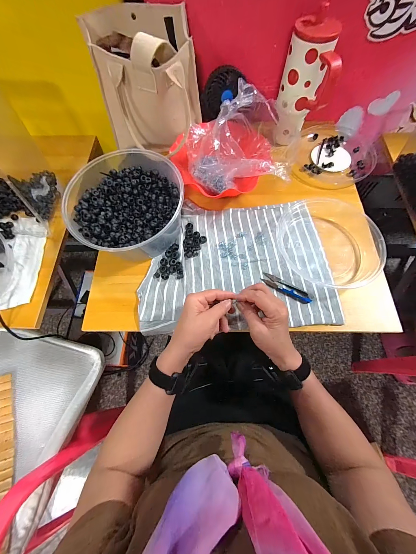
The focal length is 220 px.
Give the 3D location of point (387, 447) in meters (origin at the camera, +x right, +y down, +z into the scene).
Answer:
(0.638, 0.606, 0.784)

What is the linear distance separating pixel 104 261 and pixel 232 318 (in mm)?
294

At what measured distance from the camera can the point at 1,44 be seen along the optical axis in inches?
19.77

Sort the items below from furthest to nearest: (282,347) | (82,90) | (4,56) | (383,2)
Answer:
(82,90) > (4,56) > (383,2) > (282,347)

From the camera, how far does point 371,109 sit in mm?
602

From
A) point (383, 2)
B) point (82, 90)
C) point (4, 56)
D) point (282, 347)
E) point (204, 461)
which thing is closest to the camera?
point (204, 461)

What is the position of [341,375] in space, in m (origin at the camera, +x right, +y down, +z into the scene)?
(0.529, 0.392, 0.873)

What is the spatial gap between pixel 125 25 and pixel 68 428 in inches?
35.33

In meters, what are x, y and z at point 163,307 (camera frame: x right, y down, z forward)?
(-0.086, 0.058, 0.424)

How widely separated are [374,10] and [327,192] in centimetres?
34.6

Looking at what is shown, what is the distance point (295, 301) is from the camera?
0.423 m

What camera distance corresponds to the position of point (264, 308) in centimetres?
34.0

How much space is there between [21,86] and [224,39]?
0.508m

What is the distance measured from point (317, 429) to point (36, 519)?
61.0cm

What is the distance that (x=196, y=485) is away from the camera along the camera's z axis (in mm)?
237

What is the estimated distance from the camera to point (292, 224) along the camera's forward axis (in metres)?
0.491

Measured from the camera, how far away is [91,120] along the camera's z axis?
26.42 inches

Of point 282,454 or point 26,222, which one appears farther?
point 26,222

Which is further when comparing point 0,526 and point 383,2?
point 383,2

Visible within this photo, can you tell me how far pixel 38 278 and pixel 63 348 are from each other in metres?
0.227

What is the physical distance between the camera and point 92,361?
595 millimetres

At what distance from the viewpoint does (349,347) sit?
90.9cm
